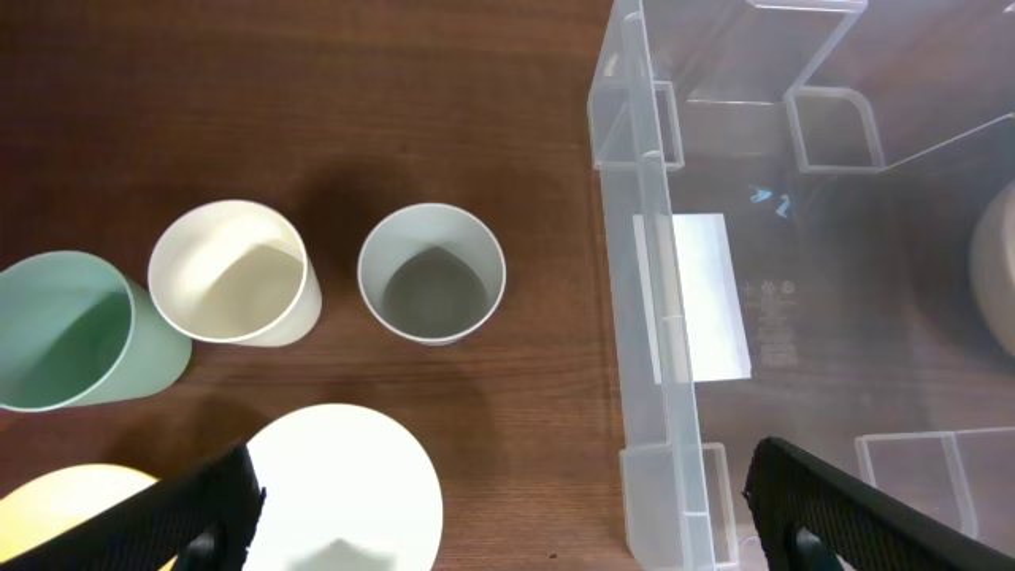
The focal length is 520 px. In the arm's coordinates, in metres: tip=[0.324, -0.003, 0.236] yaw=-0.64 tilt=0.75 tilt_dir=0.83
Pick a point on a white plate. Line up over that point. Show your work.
White plate: at (354, 509)
Spot straight below the gripper: (469, 449)
Gap right in the picture ≈ -0.068 m
Gap up in the picture ≈ -0.036 m
Picture right, in the arm's axes = (cos(yaw), sin(yaw)) = (cos(-0.64), sin(-0.64)) = (0.802, -0.597)
Picture up, in the arm's axes = (-sin(yaw), cos(yaw)) = (0.597, 0.802)
Move = gap right · picture right + gap up · picture up = -0.068 · (0.802, -0.597) + (-0.036) · (0.597, 0.802) = (-0.076, 0.012) m
New position = tip + move = (0.324, -0.003) + (-0.076, 0.012) = (0.248, 0.009) m
Length of the move = √((-0.076)² + 0.012²) = 0.077 m
Lined up before moving (within 0.02 m)? 0.077 ≥ 0.02, so no
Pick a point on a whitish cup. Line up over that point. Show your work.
Whitish cup: at (233, 287)
Spot straight below the gripper: (469, 449)
Gap right in the picture ≈ -0.152 m
Gap up in the picture ≈ 0.096 m
Picture right, in the arm's axes = (cos(yaw), sin(yaw)) = (cos(-0.64), sin(-0.64)) = (0.802, -0.597)
Picture up, in the arm's axes = (-sin(yaw), cos(yaw)) = (0.597, 0.802)
Move = gap right · picture right + gap up · picture up = -0.152 · (0.802, -0.597) + 0.096 · (0.597, 0.802) = (-0.065, 0.168) m
New position = tip + move = (0.324, -0.003) + (-0.065, 0.168) = (0.259, 0.165) m
Length of the move = √((-0.065)² + 0.168²) = 0.180 m
Lined up before moving (within 0.02 m)? 0.180 ≥ 0.02, so no
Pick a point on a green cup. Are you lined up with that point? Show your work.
Green cup: at (92, 351)
Spot straight below the gripper: (469, 449)
Gap right in the picture ≈ -0.231 m
Gap up in the picture ≈ 0.055 m
Picture right, in the arm's axes = (cos(yaw), sin(yaw)) = (cos(-0.64), sin(-0.64)) = (0.802, -0.597)
Picture up, in the arm's axes = (-sin(yaw), cos(yaw)) = (0.597, 0.802)
Move = gap right · picture right + gap up · picture up = -0.231 · (0.802, -0.597) + 0.055 · (0.597, 0.802) = (-0.152, 0.182) m
New position = tip + move = (0.324, -0.003) + (-0.152, 0.182) = (0.172, 0.179) m
Length of the move = √((-0.152)² + 0.182²) = 0.237 m
Lined up (within 0.02 m)? 0.237 ≥ 0.02, so no
